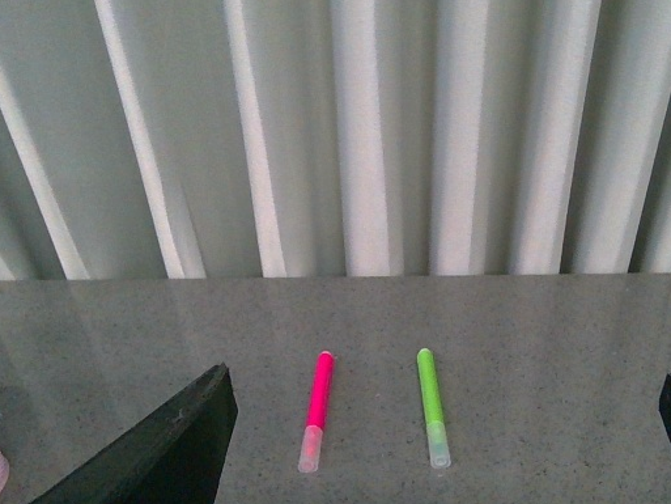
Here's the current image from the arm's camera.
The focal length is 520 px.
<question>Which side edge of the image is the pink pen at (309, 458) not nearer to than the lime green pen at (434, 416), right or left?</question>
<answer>Right.</answer>
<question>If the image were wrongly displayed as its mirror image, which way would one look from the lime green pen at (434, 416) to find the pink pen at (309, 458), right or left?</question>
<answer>Right.</answer>
